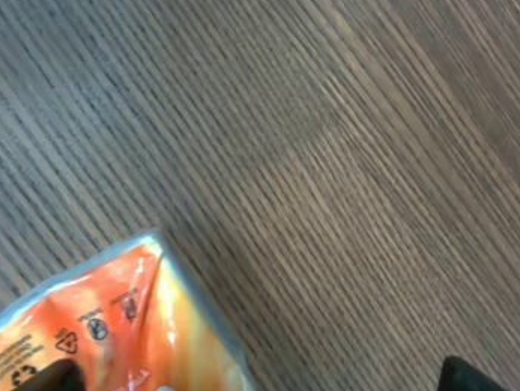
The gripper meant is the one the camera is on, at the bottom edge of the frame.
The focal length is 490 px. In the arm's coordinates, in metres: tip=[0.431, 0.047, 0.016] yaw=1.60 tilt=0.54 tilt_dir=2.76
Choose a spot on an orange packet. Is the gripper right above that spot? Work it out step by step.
Orange packet: at (155, 378)
Where the gripper would land: (255, 384)
Error right in the image ≈ -0.019 m
Error up in the image ≈ 0.003 m
Image right, in the arm's axes = (cos(yaw), sin(yaw)) = (cos(1.60), sin(1.60)) = (-0.029, 1.000)
Image up, in the arm's axes = (-sin(yaw), cos(yaw)) = (-1.000, -0.029)
Move = error right * image right + error up * image up = -0.019 * (-0.029, 1.000) + 0.003 * (-1.000, -0.029) = (-0.002, -0.019) m
Target = tip + move = (0.431, 0.047) + (-0.002, -0.019) = (0.429, 0.028) m
Length of the move = sqrt((-0.002)^2 + (-0.019)^2) = 0.019 m
Lined up (within 0.02 m)? 0.019 < 0.02, so yes
